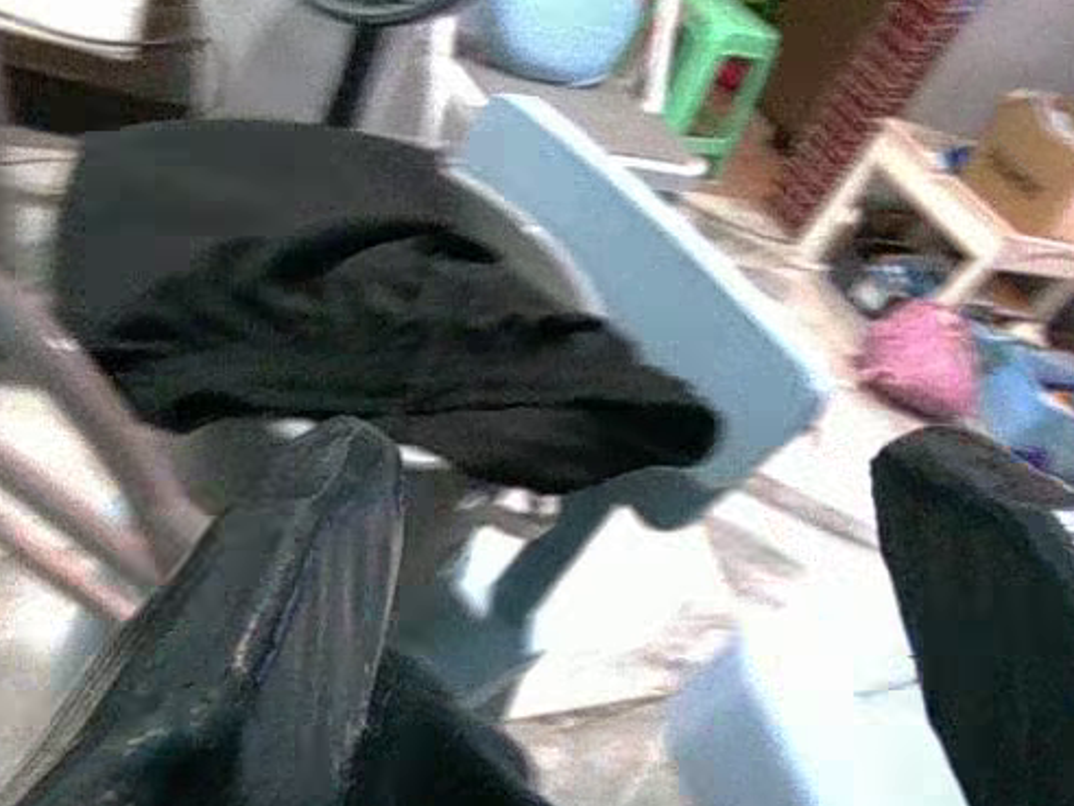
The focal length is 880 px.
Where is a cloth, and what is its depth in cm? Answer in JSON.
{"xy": [391, 324], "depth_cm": 49.4}
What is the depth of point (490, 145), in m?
0.736
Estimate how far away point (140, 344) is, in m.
0.412
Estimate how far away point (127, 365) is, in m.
0.409
